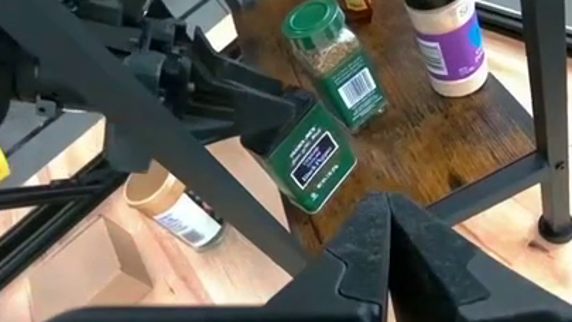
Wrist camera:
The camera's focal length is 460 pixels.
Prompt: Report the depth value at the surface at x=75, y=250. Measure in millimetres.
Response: 572mm

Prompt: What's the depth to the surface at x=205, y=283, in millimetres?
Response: 520mm

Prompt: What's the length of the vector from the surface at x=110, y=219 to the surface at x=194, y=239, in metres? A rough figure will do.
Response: 0.19m

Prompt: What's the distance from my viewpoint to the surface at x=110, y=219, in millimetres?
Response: 659mm

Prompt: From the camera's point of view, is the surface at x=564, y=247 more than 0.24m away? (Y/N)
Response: Y

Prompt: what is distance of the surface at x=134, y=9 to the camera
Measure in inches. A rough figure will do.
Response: 11in

